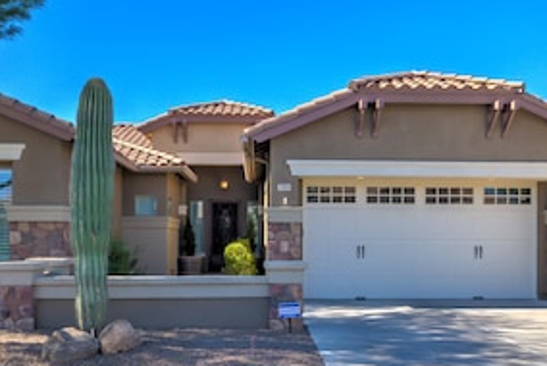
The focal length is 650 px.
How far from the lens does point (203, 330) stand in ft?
31.8

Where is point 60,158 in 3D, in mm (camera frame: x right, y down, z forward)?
(-4339, -461, 13383)

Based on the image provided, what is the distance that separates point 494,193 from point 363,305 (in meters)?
4.17

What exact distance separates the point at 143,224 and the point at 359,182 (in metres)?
5.54

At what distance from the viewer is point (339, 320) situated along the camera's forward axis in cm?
1135

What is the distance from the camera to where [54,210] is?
13.1 meters

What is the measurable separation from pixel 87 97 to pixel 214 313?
12.2ft

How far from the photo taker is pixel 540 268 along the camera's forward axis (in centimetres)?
1463

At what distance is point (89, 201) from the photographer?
8372 millimetres

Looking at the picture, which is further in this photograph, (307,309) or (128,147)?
(128,147)

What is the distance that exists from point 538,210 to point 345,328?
677 cm

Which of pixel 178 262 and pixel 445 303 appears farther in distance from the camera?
pixel 178 262

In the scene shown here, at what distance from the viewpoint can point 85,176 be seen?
8.48 m

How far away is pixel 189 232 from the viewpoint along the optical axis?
2059 centimetres

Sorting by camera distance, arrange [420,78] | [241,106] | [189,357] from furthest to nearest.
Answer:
[241,106], [420,78], [189,357]

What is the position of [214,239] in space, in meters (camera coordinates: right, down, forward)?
(-2.08, 2.06, 22.93)

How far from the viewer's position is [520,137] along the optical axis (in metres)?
14.3

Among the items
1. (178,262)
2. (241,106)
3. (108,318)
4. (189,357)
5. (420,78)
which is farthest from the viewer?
(241,106)

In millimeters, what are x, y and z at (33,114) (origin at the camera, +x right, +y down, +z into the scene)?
(-4785, -1332, 13183)

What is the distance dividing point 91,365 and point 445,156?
30.7ft

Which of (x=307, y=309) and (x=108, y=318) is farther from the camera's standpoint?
(x=307, y=309)

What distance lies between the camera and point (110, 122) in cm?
906

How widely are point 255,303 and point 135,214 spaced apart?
281 inches
